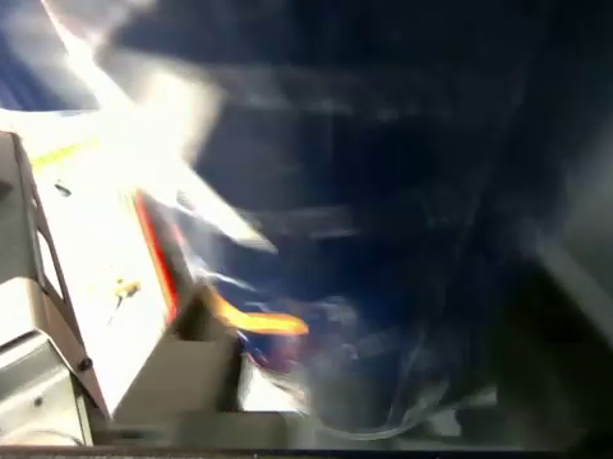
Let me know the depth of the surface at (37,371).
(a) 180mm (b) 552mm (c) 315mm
c
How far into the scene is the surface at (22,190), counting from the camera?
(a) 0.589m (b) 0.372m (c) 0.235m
b
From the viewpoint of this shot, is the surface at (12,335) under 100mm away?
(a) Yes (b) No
b
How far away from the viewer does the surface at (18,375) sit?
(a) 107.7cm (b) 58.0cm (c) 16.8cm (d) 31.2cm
d
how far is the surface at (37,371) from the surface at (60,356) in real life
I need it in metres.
0.017m
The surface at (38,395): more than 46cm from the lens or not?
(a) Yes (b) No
b
